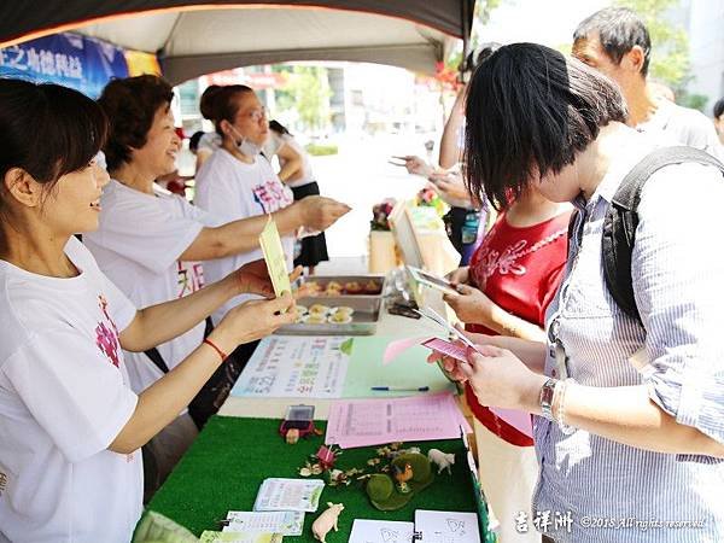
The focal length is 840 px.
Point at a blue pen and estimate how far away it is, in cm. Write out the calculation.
Pixel: (401, 389)
Edge pixels: (372, 389), (428, 389)
Apparent span = 428 - 372 = 56 px
Real span: about 13.1 cm
Depth = focal length * real span / apparent span = 840 * 13.1 / 56 = 196.5 cm
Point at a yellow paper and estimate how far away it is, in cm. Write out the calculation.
Pixel: (275, 258)
Edge pixels: (269, 216), (282, 293)
Apparent span = sqrt((282 - 269)^2 + (293 - 216)^2) = 78 px
Real span: about 14.8 cm
Depth = focal length * real span / apparent span = 840 * 14.8 / 78 = 159.4 cm
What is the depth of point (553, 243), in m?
1.764
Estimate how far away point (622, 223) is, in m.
1.234
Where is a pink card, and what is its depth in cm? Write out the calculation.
Pixel: (447, 349)
Edge pixels: (424, 342), (466, 355)
Apparent span = sqrt((466 - 424)^2 + (355 - 342)^2) = 44 px
Real span: about 7.4 cm
Depth = focal length * real span / apparent span = 840 * 7.4 / 44 = 141.3 cm
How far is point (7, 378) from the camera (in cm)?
134.4
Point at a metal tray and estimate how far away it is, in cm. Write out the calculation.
Pixel: (350, 328)
Edge pixels: (274, 332), (383, 309)
Apparent span = sqrt((383 - 274)^2 + (332 - 309)^2) = 111 px
Real span: about 33.7 cm
Depth = focal length * real span / apparent span = 840 * 33.7 / 111 = 255.0 cm
